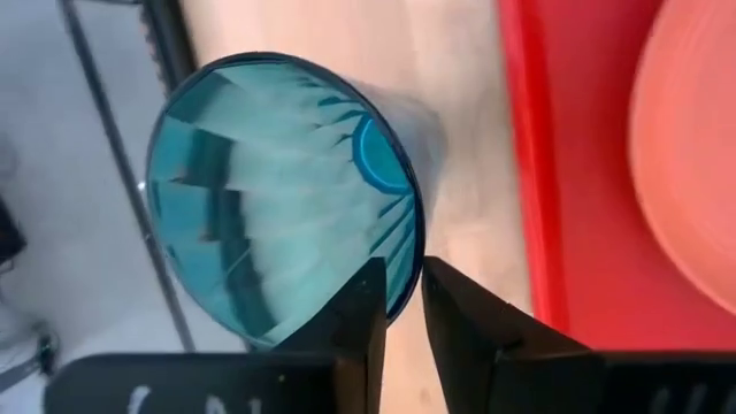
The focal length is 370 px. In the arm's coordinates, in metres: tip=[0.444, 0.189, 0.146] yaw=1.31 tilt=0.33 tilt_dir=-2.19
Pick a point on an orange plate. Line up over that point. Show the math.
Orange plate: pixel (683, 110)
Going straight down, the gripper lands at: (456, 189)
Error right in the image ~ 0.114 m
Error up in the image ~ 0.049 m
Image right, in the arm's axes = (cos(yaw), sin(yaw)) = (cos(1.31), sin(1.31)) = (0.258, 0.966)
Image up, in the arm's axes = (-sin(yaw), cos(yaw)) = (-0.966, 0.258)
Move = error right * image right + error up * image up = 0.114 * (0.258, 0.966) + 0.049 * (-0.966, 0.258) = (-0.018, 0.123) m
Target = tip + move = (0.444, 0.189) + (-0.018, 0.123) = (0.426, 0.312) m
Distance to move = sqrt((-0.018)**2 + 0.123**2) = 0.124 m
Lined up before the move (within 0.02 m)? 0.124 >= 0.02, so no
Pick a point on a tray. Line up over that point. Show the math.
Tray: pixel (614, 297)
Going straight down, the gripper lands at: (456, 189)
Error right in the image ~ 0.103 m
Error up in the image ~ -0.067 m
Image right, in the arm's axes = (cos(yaw), sin(yaw)) = (cos(1.31), sin(1.31)) = (0.258, 0.966)
Image up, in the arm's axes = (-sin(yaw), cos(yaw)) = (-0.966, 0.258)
Move = error right * image right + error up * image up = 0.103 * (0.258, 0.966) + (-0.067) * (-0.966, 0.258) = (0.091, 0.082) m
Target = tip + move = (0.444, 0.189) + (0.091, 0.082) = (0.535, 0.271) m
Distance to move = sqrt(0.091**2 + 0.082**2) = 0.122 m
Lined up before the move (within 0.02 m)? 0.122 >= 0.02, so no
